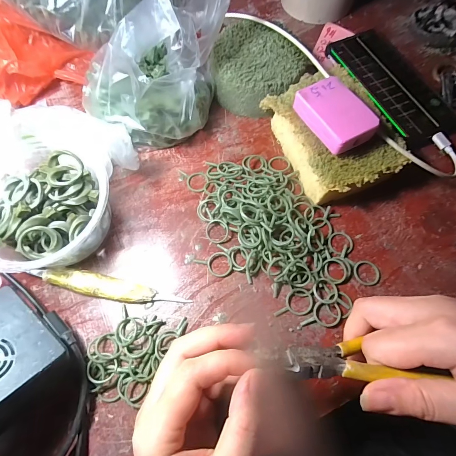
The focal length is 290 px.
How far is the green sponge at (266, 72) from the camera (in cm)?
32.4
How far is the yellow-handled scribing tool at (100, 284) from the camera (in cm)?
25.3
